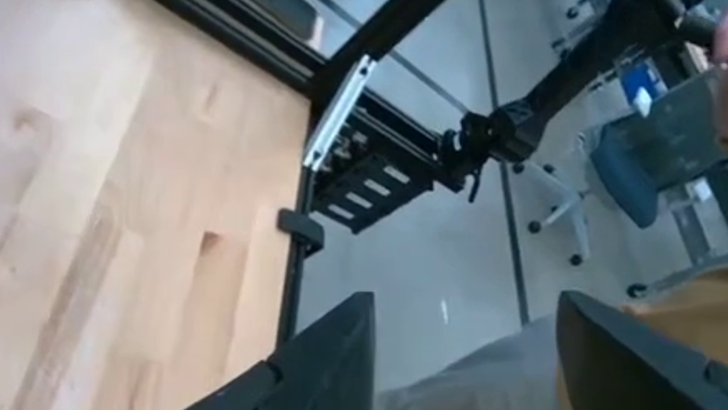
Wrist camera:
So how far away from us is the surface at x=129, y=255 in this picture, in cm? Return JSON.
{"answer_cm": 47.2}

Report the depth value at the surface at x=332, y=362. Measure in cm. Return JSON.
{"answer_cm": 7.5}

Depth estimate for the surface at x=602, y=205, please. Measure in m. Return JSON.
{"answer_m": 3.764}

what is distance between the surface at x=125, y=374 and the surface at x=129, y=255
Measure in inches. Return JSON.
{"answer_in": 3.9}

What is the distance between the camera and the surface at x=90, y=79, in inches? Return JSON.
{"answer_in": 21.0}

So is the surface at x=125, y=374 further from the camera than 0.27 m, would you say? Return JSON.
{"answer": true}

